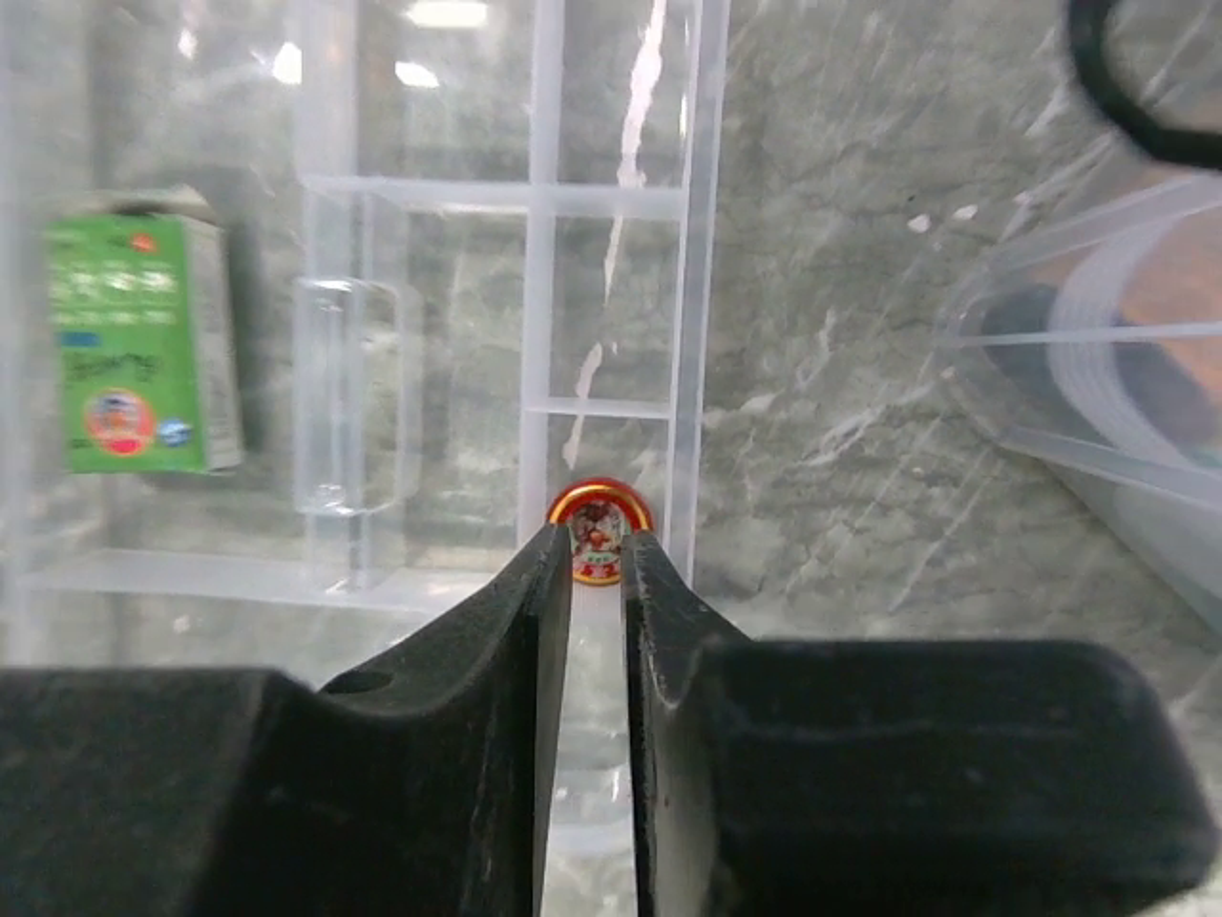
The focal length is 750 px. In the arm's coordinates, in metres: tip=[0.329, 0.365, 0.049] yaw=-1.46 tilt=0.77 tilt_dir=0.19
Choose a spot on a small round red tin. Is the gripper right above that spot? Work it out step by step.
Small round red tin: at (600, 511)
Where the gripper would land: (621, 512)
Offset right in the image ≈ -0.005 m
Offset up in the image ≈ 0.000 m
Image right, in the arm's axes = (cos(yaw), sin(yaw)) = (cos(-1.46), sin(-1.46)) = (0.111, -0.994)
Image up, in the arm's axes = (-sin(yaw), cos(yaw)) = (0.994, 0.111)
Move = offset right · image right + offset up · image up = -0.005 · (0.111, -0.994) + 0.000 · (0.994, 0.111) = (-0.001, 0.005) m
Target = tip + move = (0.329, 0.365) + (-0.001, 0.005) = (0.328, 0.370) m
Distance to move = √((-0.001)² + 0.005²) = 0.005 m
Lined up (within 0.02 m)? 0.005 < 0.02, so yes
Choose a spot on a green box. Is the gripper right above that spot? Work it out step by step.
Green box: at (142, 323)
Where the gripper would land: (621, 512)
Offset right in the image ≈ -0.103 m
Offset up in the image ≈ 0.043 m
Image right, in the arm's axes = (cos(yaw), sin(yaw)) = (cos(-1.46), sin(-1.46)) = (0.111, -0.994)
Image up, in the arm's axes = (-sin(yaw), cos(yaw)) = (0.994, 0.111)
Move = offset right · image right + offset up · image up = -0.103 · (0.111, -0.994) + 0.043 · (0.994, 0.111) = (0.031, 0.107) m
Target = tip + move = (0.329, 0.365) + (0.031, 0.107) = (0.360, 0.472) m
Distance to move = √(0.031² + 0.107²) = 0.111 m
Lined up (within 0.02 m)? 0.111 ≥ 0.02, so no
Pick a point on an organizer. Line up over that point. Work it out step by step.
Organizer: at (461, 191)
Where the gripper would land: (621, 512)
Offset right in the image ≈ -0.040 m
Offset up in the image ≈ 0.075 m
Image right, in the arm's axes = (cos(yaw), sin(yaw)) = (cos(-1.46), sin(-1.46)) = (0.111, -0.994)
Image up, in the arm's axes = (-sin(yaw), cos(yaw)) = (0.994, 0.111)
Move = offset right · image right + offset up · image up = -0.040 · (0.111, -0.994) + 0.075 · (0.994, 0.111) = (0.070, 0.048) m
Target = tip + move = (0.329, 0.365) + (0.070, 0.048) = (0.399, 0.413) m
Distance to move = √(0.070² + 0.048²) = 0.085 m
Lined up before moving (within 0.02 m)? 0.085 ≥ 0.02, so no
